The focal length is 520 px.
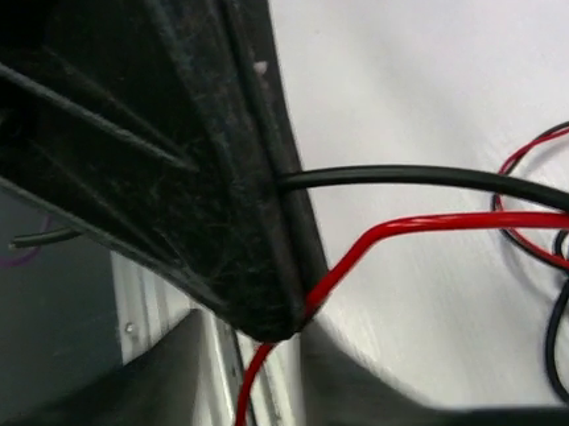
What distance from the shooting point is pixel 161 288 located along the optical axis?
0.412 metres

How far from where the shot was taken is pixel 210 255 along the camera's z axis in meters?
0.098

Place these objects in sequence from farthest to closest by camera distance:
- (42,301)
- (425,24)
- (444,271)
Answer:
(42,301) > (425,24) > (444,271)

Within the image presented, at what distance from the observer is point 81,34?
95mm

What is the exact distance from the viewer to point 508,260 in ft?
0.973

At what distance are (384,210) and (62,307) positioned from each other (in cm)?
30.4

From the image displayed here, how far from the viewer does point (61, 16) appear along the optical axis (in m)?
0.095

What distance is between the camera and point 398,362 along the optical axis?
0.304m

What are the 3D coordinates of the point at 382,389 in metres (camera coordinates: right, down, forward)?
(0.016, 0.029, 0.085)

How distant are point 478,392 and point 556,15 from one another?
0.239 m

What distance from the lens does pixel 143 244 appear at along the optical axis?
0.104m

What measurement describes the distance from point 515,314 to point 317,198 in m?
0.151

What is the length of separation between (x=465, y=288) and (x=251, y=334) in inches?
9.10

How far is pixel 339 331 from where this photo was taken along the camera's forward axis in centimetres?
32.9

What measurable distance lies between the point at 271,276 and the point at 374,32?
35.3 centimetres

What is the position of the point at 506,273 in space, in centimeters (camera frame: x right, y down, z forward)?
(12.4, 3.4, 29.4)

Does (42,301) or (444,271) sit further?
(42,301)

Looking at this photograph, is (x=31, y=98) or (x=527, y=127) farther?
(x=527, y=127)

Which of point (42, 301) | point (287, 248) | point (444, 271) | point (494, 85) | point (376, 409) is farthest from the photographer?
point (42, 301)

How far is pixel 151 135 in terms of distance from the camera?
0.095 meters

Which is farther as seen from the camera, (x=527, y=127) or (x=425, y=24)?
(x=425, y=24)

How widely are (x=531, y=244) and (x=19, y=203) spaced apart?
505mm

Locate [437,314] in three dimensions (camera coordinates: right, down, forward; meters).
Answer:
(0.089, 0.060, 0.304)
